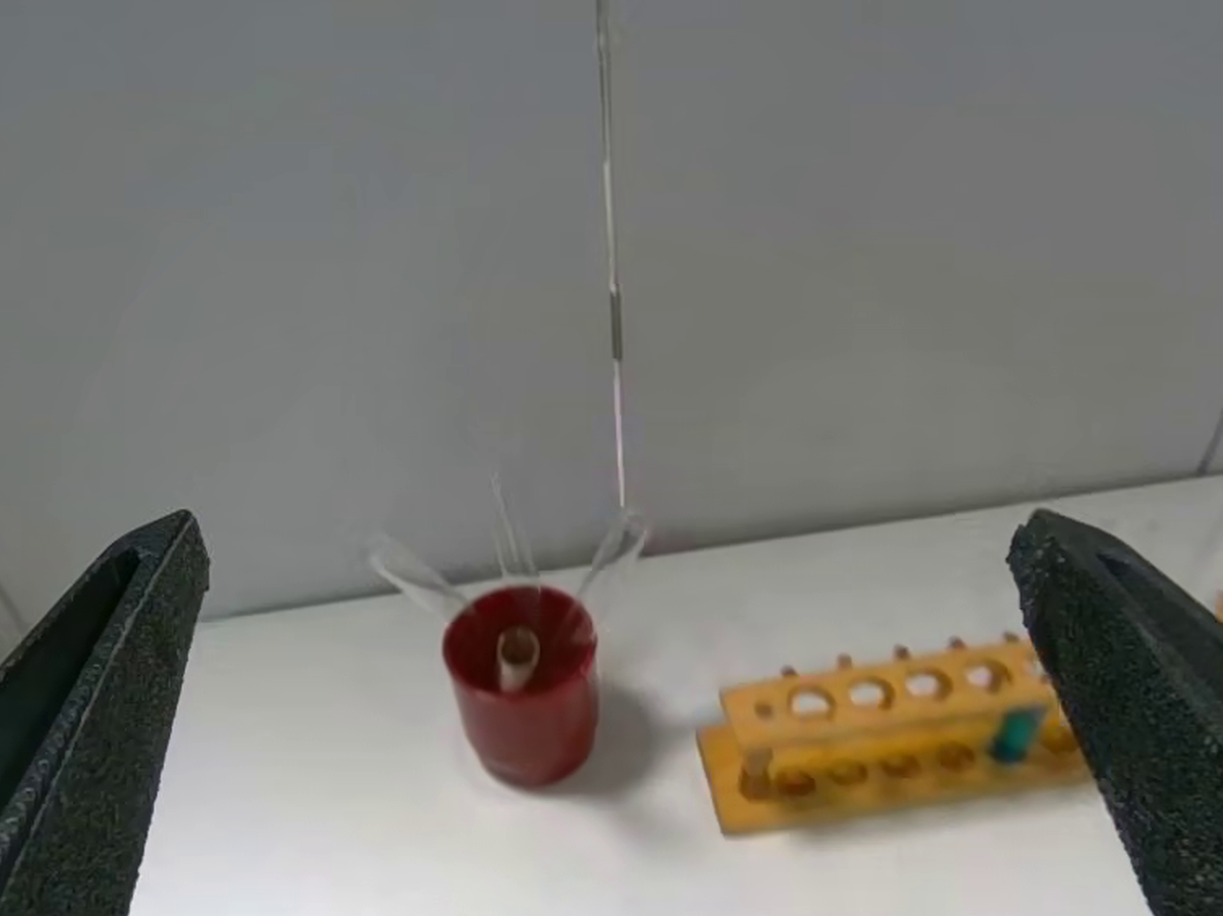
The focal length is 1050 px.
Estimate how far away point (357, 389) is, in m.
0.607
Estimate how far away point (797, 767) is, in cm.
56.8
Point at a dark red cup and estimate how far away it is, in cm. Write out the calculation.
Position in the image: (529, 727)
Opposite edges: (518, 586), (523, 785)
Apparent size = √((523 - 518)² + (785 - 586)²) = 199 px
True size ≈ 11.1 cm
Distance from the camera = focal length · true size / apparent size = 1050 · 11.1 / 199 = 58.6 cm
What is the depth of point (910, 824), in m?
0.550
